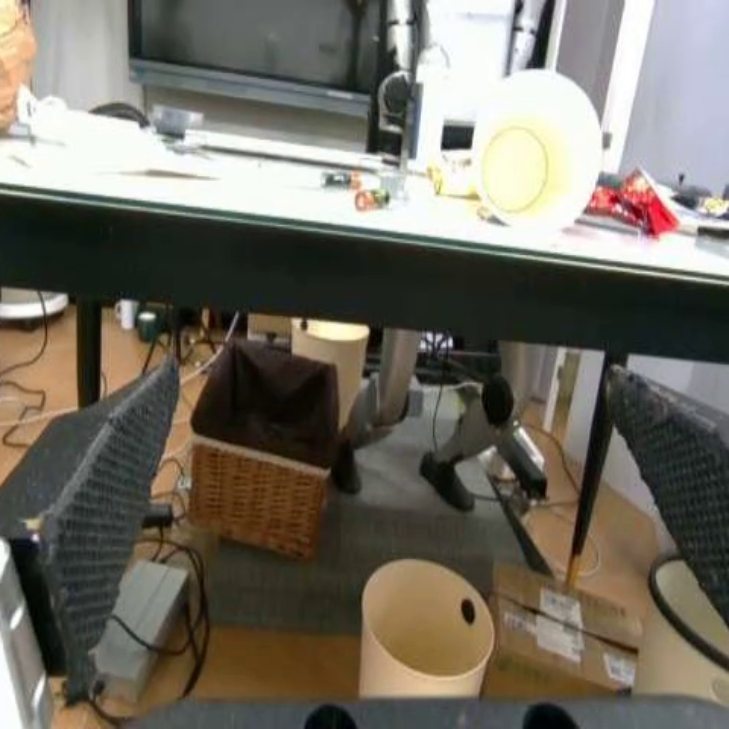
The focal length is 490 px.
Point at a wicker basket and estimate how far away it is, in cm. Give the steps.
Pixel: (254, 497)
Edge pixels: (191, 480), (319, 516)
Apparent size = √((319 - 191)² + (516 - 480)²) = 133 px
Actual size ≈ 28.8 cm
Distance from the camera = focal length · actual size / apparent size = 490 · 28.8 / 133 = 106.1 cm
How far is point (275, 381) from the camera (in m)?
1.42
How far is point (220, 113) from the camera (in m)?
2.51
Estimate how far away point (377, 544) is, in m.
1.23
